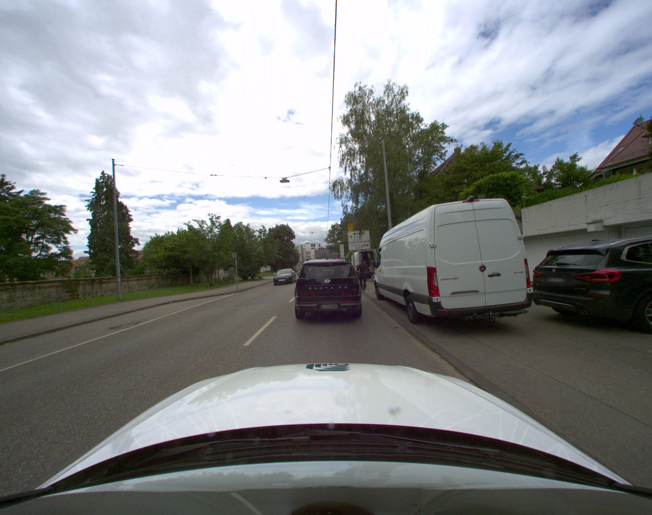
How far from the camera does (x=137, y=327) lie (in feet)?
26.6

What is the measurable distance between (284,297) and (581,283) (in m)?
10.4

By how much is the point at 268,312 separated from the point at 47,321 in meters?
8.45

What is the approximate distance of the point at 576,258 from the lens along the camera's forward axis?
6046 mm

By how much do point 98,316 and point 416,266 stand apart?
39.7 feet

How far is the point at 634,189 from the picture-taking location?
26.1ft

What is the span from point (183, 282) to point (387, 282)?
28290 millimetres

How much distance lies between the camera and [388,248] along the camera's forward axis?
8.54 metres

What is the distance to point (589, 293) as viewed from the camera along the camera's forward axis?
479cm

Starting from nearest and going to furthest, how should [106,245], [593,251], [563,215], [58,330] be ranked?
[593,251] < [58,330] < [563,215] < [106,245]

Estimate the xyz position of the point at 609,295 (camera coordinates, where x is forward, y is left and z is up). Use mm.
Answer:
(4563, -4857, -642)

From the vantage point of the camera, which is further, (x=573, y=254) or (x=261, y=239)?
(x=261, y=239)

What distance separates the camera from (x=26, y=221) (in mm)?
35122

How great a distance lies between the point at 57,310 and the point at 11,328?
13.4 ft

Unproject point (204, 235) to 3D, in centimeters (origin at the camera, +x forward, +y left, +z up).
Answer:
(2237, 1037, 185)

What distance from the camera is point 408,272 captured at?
20.8ft

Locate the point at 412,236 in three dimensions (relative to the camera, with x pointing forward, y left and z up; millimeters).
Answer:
(6181, -2002, 477)

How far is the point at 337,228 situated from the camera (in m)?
64.6

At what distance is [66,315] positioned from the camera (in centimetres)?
1073

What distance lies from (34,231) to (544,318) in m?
58.8

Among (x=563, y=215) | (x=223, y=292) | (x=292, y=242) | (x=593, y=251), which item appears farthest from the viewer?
(x=292, y=242)

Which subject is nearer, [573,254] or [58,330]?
[573,254]
